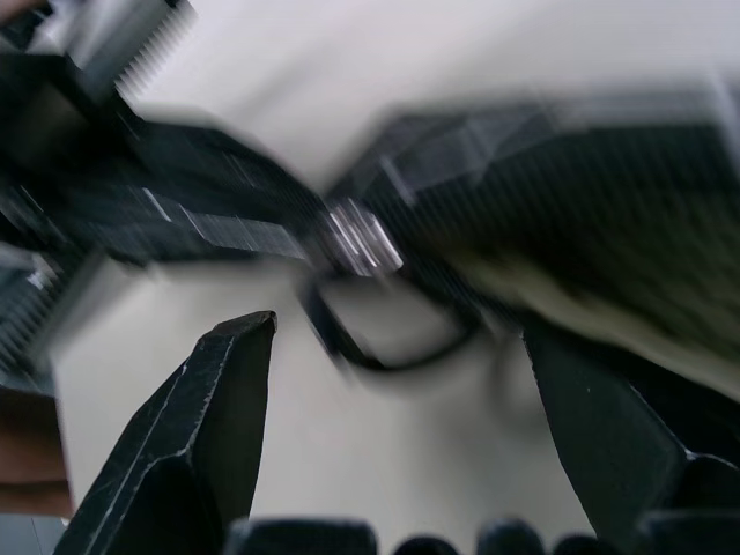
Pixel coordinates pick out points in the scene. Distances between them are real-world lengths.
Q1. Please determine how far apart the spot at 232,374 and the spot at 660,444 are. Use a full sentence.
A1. The spot at 232,374 and the spot at 660,444 are 6.1 centimetres apart.

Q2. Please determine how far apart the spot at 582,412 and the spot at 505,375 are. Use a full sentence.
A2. The spot at 582,412 and the spot at 505,375 are 2.9 centimetres apart.

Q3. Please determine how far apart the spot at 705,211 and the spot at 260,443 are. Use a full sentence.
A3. The spot at 705,211 and the spot at 260,443 are 7.9 centimetres apart.

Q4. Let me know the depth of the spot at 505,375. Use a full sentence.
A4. The camera depth at the spot at 505,375 is 10.4 centimetres.

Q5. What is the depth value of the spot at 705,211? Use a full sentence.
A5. The spot at 705,211 has a depth from the camera of 6.5 centimetres.

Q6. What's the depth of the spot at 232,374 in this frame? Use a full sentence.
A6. The distance between the camera and the spot at 232,374 comes out to 7.2 centimetres.

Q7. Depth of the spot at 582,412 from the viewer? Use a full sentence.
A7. The camera is separated from the spot at 582,412 by 7.5 centimetres.

